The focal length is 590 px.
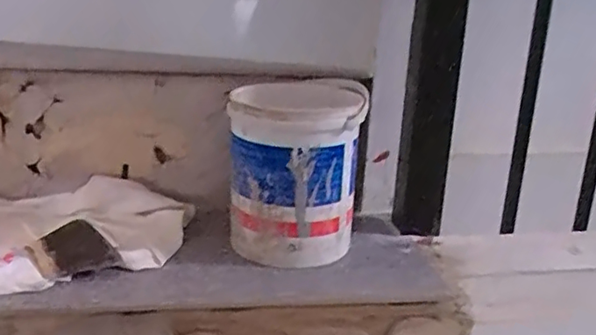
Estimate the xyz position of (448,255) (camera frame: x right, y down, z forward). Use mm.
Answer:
(239, 140, 945)

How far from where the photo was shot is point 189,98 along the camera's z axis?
873 mm

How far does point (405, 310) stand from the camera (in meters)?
0.712

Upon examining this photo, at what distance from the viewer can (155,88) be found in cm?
87.0

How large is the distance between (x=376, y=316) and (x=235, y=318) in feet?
0.555

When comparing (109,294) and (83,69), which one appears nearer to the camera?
(109,294)

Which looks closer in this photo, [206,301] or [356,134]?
[206,301]

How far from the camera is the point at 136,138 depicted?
889mm

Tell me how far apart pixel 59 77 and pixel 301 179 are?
38.7 cm

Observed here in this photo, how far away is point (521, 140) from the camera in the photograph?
2262 millimetres

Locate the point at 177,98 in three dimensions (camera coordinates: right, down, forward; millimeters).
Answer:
(-178, -101, 875)

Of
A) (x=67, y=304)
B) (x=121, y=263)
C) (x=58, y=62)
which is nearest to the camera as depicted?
(x=67, y=304)

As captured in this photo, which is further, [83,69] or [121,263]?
[83,69]

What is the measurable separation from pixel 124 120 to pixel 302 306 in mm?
395

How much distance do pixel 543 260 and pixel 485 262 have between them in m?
0.086

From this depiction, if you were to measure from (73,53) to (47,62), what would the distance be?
0.039 m

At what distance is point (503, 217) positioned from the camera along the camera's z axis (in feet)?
7.251

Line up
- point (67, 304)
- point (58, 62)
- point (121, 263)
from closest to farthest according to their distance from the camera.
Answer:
point (67, 304) → point (121, 263) → point (58, 62)

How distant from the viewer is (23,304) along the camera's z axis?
0.663 meters

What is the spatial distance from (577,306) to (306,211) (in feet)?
1.410

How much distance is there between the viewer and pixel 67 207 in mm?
882

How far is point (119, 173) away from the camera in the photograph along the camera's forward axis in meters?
0.891

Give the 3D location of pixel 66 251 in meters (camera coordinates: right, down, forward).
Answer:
(-0.293, 0.106, 0.751)
